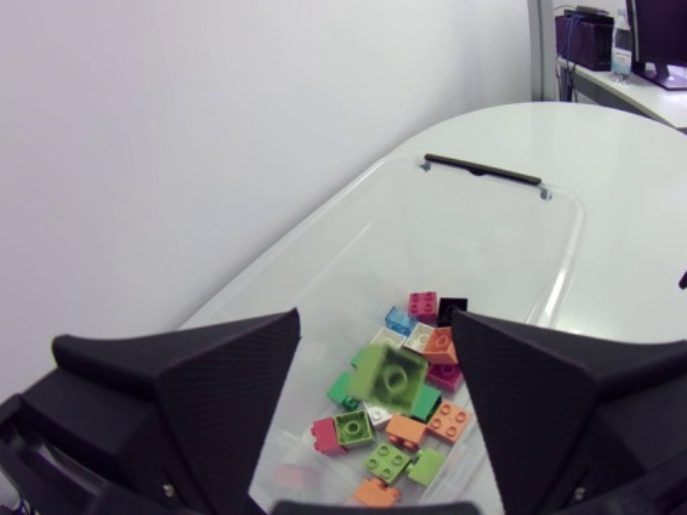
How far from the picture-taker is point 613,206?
0.38 meters

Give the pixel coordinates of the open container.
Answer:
[561, 251]

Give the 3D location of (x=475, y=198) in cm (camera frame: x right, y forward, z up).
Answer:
(11.1, 25.3, 4.9)

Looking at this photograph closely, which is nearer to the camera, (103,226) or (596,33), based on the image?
(103,226)

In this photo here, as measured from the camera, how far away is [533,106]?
674mm

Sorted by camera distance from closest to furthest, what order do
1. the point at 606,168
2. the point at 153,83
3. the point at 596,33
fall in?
the point at 153,83 → the point at 606,168 → the point at 596,33

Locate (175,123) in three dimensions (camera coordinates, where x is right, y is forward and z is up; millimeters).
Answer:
(-230, 367, 173)

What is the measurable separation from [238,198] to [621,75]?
1.26 metres

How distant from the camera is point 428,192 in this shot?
11.23 inches

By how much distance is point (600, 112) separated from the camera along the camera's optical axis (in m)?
0.59

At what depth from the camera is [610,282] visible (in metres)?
0.30

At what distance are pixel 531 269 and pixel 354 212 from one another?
0.17 m

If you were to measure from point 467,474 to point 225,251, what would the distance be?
1.532ft

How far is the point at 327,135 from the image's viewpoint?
0.55 metres

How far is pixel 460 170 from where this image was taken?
247mm

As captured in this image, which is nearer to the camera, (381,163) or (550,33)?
(381,163)

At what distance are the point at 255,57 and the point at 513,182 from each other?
402 millimetres

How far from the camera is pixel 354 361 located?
12.83 inches
